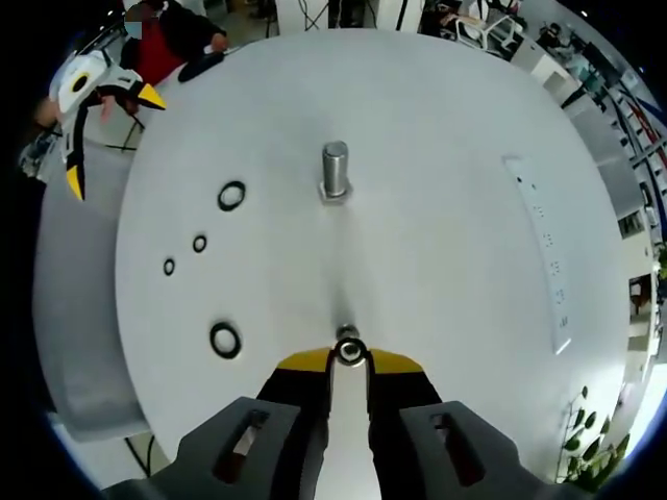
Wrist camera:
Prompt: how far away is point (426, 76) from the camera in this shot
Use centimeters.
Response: around 26.7cm

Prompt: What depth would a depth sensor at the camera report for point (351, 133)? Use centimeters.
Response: around 22.4cm

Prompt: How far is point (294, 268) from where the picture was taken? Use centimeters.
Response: around 18.9cm

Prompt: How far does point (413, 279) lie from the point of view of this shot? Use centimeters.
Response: around 19.0cm

